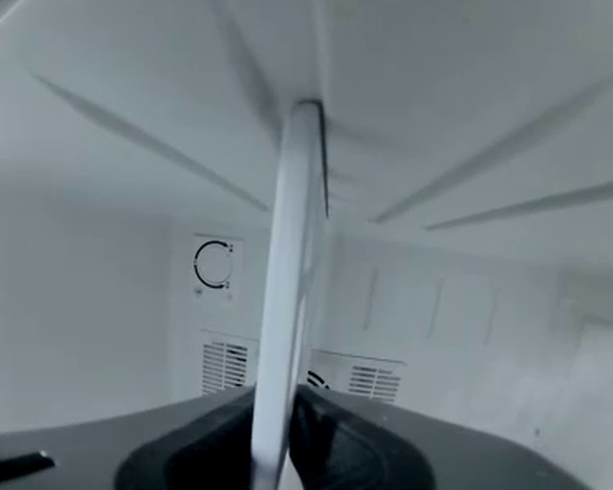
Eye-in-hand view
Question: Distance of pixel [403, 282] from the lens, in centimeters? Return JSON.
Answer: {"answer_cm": 25.0}

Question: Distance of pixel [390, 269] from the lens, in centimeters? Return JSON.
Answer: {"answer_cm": 25.0}

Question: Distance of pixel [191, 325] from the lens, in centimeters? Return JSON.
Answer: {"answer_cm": 26.7}

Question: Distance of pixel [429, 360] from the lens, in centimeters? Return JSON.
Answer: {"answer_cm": 24.6}

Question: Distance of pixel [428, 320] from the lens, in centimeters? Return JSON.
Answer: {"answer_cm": 24.8}

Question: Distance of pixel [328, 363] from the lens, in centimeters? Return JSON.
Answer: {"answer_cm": 25.4}

